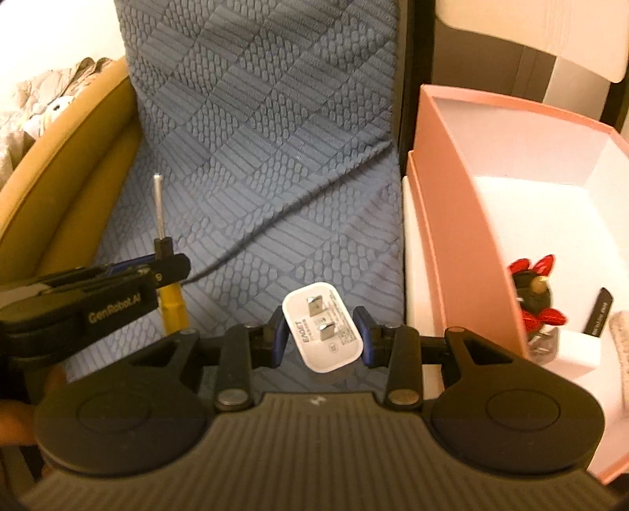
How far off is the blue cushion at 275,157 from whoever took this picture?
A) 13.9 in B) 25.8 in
A)
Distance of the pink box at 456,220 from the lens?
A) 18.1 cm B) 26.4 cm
A)
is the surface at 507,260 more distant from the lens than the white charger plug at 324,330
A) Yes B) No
A)
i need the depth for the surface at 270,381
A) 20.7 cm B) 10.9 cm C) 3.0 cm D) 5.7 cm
A)
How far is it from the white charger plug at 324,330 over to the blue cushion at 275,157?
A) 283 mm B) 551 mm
A)
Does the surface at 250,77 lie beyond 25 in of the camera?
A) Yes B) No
B)
